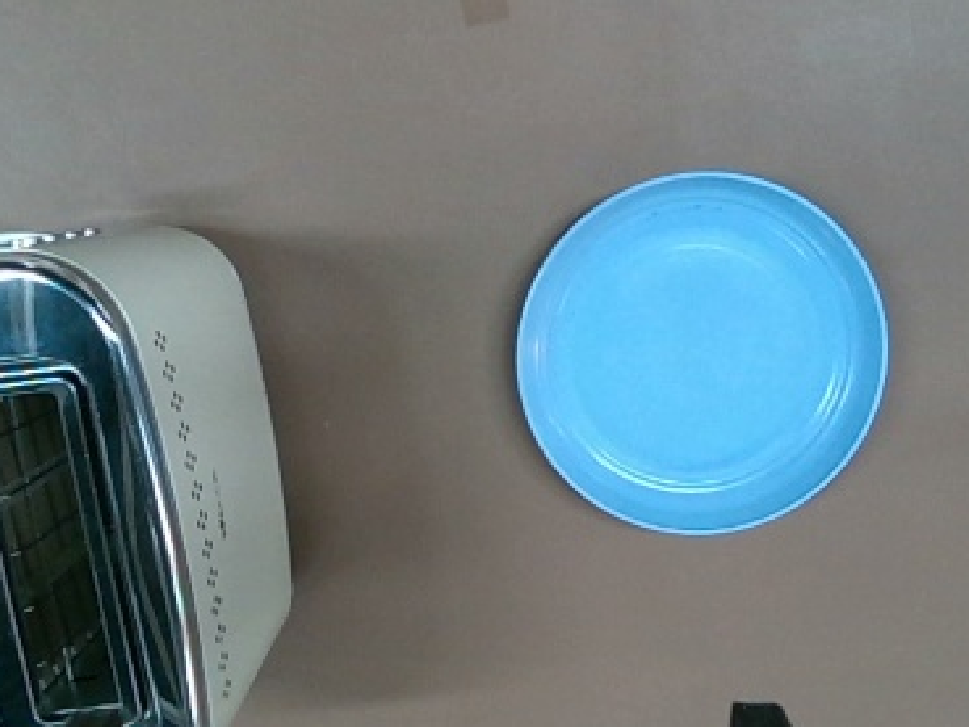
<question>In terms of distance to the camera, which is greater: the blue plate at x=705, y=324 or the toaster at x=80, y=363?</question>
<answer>I'd go with the blue plate.</answer>
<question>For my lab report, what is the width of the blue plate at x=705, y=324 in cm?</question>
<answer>Approximately 19.8 centimetres.</answer>
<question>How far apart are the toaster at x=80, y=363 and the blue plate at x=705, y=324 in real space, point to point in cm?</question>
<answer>approx 32.2 centimetres</answer>
